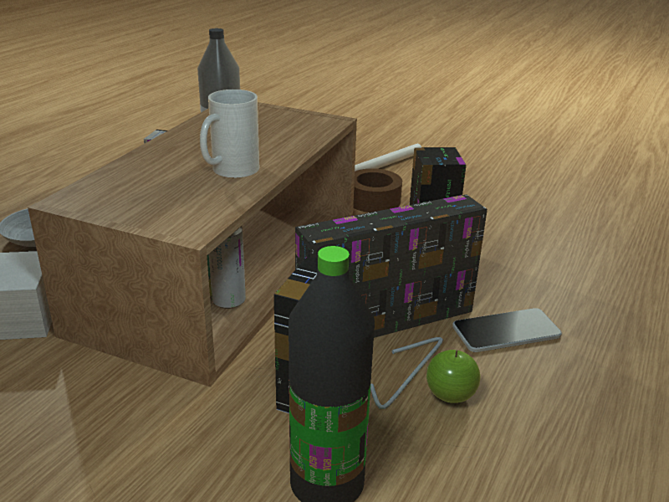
<question>What depth would a depth sensor at the camera report for the phone seen at (506, 330)?
a: 109.5 centimetres
b: 67.0 centimetres</question>
<answer>a: 109.5 centimetres</answer>
<question>Estimate how far the can seen at (228, 272) lies from the phone seen at (506, 330) in the physical scene.
a: 72.6 centimetres
b: 43.6 centimetres</question>
<answer>b: 43.6 centimetres</answer>
<question>What's the spatial distance between the bottle seen at (329, 384) and pixel (476, 317)?
a: 23.0 centimetres
b: 47.3 centimetres
c: 11.2 centimetres
d: 5.5 centimetres</question>
<answer>b: 47.3 centimetres</answer>
<question>Need to know the nearer one: the bottle seen at (329, 384) or the can seen at (228, 272).
a: the bottle
b: the can</question>
<answer>a: the bottle</answer>
<question>Does pixel (66, 50) or pixel (81, 325) sit farther from the camera?
a: pixel (81, 325)
b: pixel (66, 50)</question>
<answer>b: pixel (66, 50)</answer>
<question>Calculate the distance from pixel (2, 272) to pixel (605, 274).
a: 60.1 centimetres
b: 99.6 centimetres</question>
<answer>b: 99.6 centimetres</answer>
